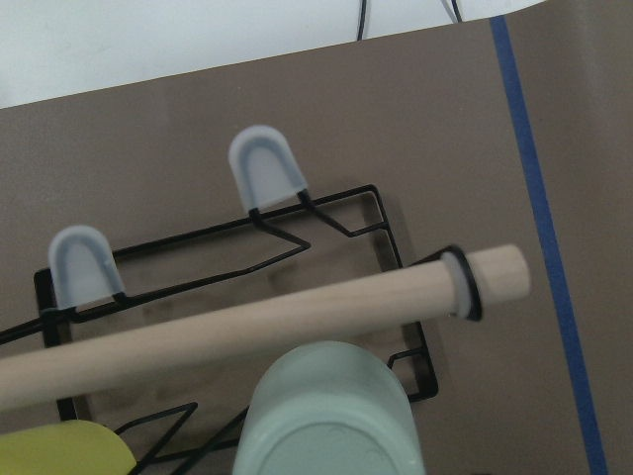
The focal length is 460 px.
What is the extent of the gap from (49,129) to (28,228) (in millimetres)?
72

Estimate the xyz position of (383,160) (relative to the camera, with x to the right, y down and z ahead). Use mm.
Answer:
(44, -52, 302)

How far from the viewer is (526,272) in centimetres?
11.4

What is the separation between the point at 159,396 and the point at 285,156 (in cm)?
21.7

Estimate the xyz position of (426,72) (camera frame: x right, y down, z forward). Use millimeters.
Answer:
(74, -111, 307)

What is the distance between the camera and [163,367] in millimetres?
120

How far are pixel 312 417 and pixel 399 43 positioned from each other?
10.29 inches

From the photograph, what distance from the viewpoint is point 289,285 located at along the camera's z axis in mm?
297

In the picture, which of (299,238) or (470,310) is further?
(299,238)

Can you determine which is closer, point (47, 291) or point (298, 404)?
point (298, 404)

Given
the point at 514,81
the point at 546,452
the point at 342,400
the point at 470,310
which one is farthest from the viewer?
the point at 514,81

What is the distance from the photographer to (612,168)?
28.9 cm

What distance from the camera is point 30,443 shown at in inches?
6.94

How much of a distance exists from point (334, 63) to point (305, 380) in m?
0.232

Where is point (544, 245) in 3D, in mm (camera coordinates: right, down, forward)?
(143, 4, 288)

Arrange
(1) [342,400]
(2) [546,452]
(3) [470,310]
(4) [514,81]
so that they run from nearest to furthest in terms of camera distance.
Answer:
(3) [470,310] → (1) [342,400] → (2) [546,452] → (4) [514,81]

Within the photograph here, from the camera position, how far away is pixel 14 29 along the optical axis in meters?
0.452

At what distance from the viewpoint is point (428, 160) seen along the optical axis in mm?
300

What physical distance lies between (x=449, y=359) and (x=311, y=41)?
1.010 feet

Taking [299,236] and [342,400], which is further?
[299,236]

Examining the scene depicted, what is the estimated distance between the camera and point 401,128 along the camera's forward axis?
0.304 meters

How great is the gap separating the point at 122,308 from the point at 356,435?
0.220m

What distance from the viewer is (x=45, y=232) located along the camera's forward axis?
31.7cm
